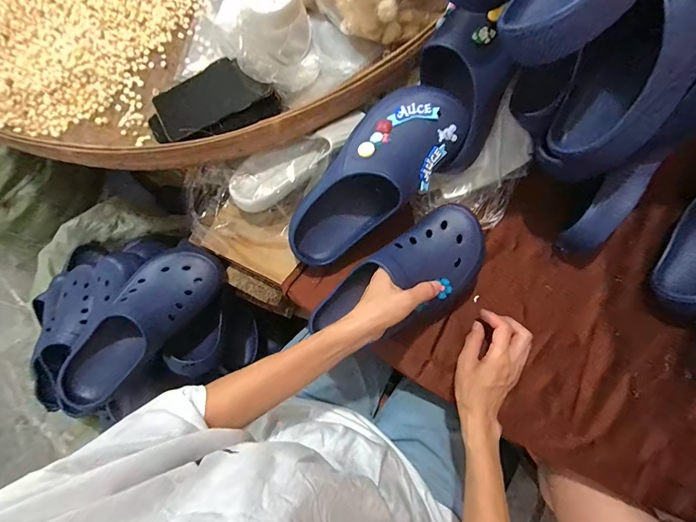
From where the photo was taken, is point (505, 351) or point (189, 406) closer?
point (189, 406)

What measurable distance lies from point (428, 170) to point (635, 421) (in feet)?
1.392

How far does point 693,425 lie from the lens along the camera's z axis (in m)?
0.464

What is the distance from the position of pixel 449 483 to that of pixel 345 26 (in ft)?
2.330

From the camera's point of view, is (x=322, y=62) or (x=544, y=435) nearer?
(x=544, y=435)

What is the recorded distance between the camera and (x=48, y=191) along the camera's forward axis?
1144 mm

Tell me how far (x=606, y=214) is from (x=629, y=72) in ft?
0.534

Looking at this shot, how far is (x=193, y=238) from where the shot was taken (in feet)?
1.931

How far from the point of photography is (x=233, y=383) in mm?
407

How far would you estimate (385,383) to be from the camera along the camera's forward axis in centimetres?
65.9

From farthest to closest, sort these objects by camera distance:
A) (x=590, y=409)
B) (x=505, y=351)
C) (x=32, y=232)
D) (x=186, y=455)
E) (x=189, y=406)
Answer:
(x=32, y=232) > (x=590, y=409) > (x=505, y=351) > (x=189, y=406) > (x=186, y=455)

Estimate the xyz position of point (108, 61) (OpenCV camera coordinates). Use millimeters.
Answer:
(-398, -332, 621)

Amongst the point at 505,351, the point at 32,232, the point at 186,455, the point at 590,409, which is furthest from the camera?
the point at 32,232

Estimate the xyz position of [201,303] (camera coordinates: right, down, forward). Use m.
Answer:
(-0.220, 0.064, 0.560)

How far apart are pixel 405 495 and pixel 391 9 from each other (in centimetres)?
65.5

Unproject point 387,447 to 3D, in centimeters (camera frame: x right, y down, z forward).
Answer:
(5.7, 27.3, 54.6)

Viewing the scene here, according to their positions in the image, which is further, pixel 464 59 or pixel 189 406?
pixel 464 59

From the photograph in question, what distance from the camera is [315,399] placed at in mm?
599

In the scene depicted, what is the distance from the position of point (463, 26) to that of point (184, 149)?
0.386 meters

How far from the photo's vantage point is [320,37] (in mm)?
630

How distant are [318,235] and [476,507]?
0.376 metres

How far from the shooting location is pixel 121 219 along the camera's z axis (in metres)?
0.992

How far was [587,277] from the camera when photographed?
529 mm
